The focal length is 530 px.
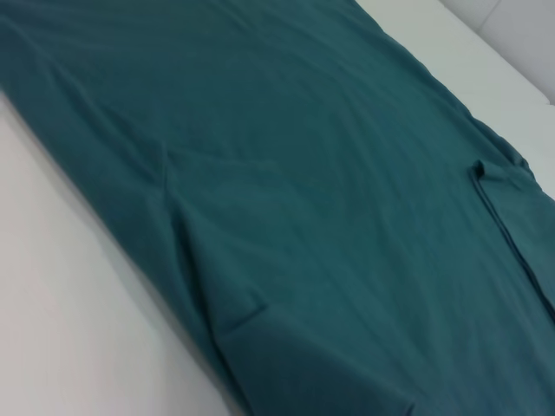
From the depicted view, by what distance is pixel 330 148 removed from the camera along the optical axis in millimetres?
420

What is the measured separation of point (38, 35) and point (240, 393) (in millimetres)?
267

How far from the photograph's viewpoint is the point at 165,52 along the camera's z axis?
0.408 meters

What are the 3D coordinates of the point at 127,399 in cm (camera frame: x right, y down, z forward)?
(-5.7, 7.4, 20.9)

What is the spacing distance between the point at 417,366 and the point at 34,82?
27.0 centimetres

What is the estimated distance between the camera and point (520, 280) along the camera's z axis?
40.8cm

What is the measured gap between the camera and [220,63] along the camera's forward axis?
0.436m

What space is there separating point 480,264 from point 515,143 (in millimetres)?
302

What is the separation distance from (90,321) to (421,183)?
0.310 metres

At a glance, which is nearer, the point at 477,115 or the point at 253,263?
the point at 253,263

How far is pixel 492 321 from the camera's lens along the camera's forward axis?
353 millimetres

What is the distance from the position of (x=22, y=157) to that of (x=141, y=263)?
8.5 centimetres

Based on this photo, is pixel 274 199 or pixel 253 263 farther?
pixel 274 199

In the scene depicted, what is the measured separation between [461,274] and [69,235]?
26.4cm

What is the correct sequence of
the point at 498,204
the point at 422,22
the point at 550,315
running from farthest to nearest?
the point at 422,22 > the point at 498,204 > the point at 550,315

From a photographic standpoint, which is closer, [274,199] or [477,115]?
[274,199]

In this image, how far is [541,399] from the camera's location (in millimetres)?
320

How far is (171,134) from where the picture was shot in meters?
0.334

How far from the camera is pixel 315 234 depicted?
0.330 meters

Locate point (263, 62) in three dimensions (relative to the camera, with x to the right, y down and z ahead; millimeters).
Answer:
(-8, -133, 474)

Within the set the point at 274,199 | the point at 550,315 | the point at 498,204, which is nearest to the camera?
the point at 274,199

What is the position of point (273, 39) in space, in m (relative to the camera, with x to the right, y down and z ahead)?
(0.002, -0.169, 0.520)

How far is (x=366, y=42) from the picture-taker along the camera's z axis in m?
0.638
